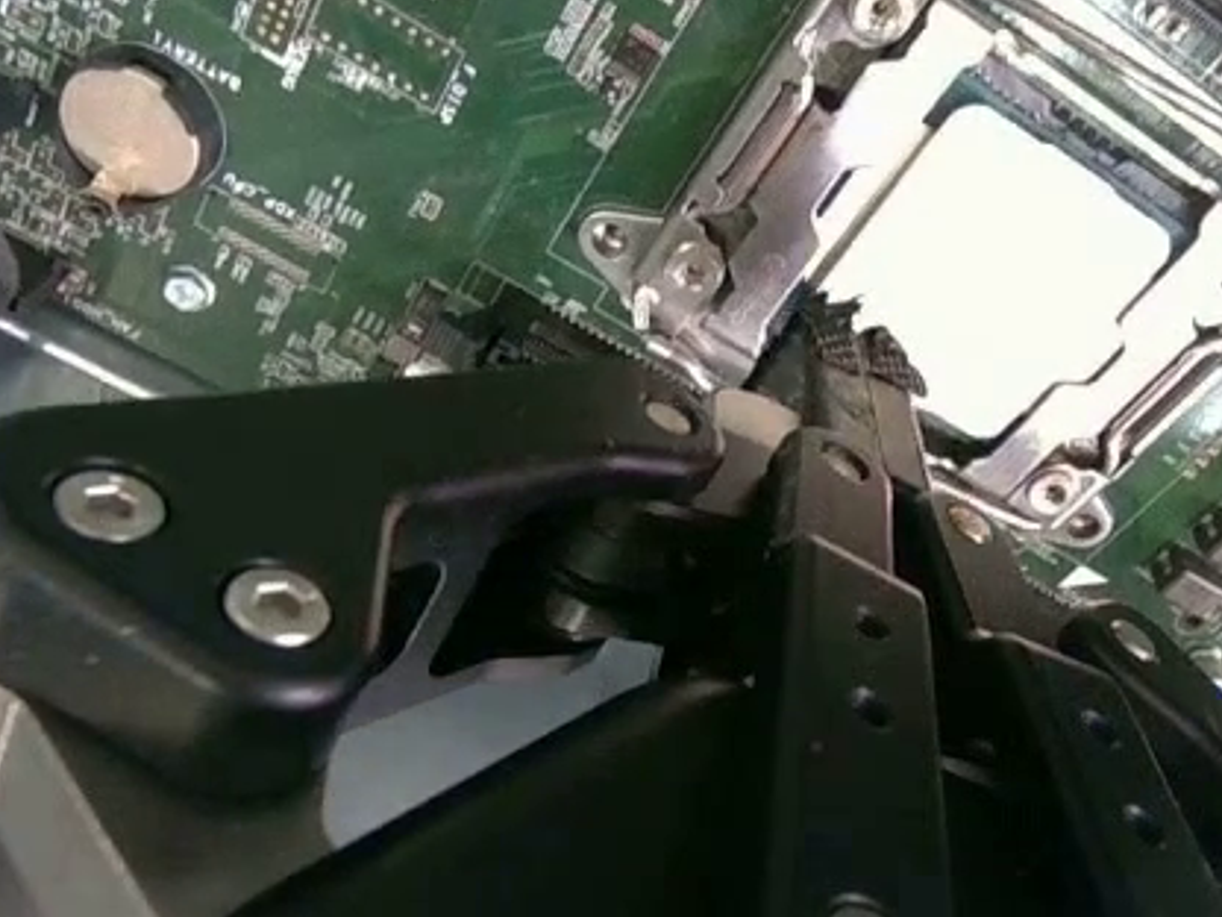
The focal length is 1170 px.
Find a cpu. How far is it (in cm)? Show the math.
Pixel: (1006, 260)
Endpoints: (923, 373), (1083, 166)
Size in pixels = sqrt((1083 - 923)^2 + (373 - 166)^2) = 262 px
Actual size: about 3.8 cm
Distance = focal length * actual size / size in pixels = 1170 * 3.8 / 262 = 17.0 cm
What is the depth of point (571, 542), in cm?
10.6
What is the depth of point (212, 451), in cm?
7.8
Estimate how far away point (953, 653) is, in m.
0.106
